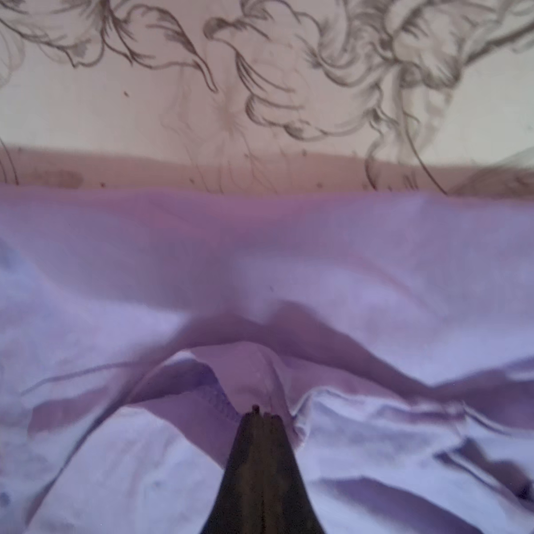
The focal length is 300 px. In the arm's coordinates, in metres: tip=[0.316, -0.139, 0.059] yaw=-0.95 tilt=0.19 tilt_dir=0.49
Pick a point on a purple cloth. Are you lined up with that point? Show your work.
Purple cloth: pixel (468, 347)
Spot straight below the gripper: (261, 346)
Offset right in the image ≈ 0.076 m
Offset up in the image ≈ 0.016 m
Image right, in the arm's axes = (cos(yaw), sin(yaw)) = (cos(-0.95), sin(-0.95)) = (0.582, -0.813)
Image up, in the arm's axes = (-sin(yaw), cos(yaw)) = (0.813, 0.582)
Move = offset right × image right + offset up × image up = 0.076 × (0.582, -0.813) + 0.016 × (0.813, 0.582) = (0.057, -0.052) m
New position = tip + move = (0.316, -0.139) + (0.057, -0.052) = (0.373, -0.191) m
Length of the move = √(0.057² + (-0.052)²) = 0.077 m
Lined up (within 0.02 m)? 0.077 ≥ 0.02, so no
